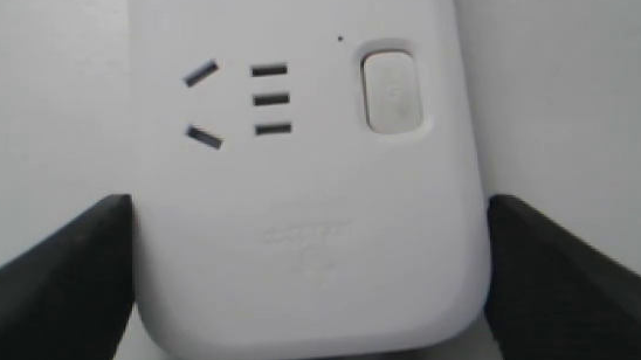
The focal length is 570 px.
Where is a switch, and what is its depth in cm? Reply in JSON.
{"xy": [388, 71], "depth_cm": 11.5}
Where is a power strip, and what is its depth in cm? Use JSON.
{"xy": [308, 191], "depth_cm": 11.1}
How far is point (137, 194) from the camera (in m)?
0.112
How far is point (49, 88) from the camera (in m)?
0.150
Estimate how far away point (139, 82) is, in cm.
11.6
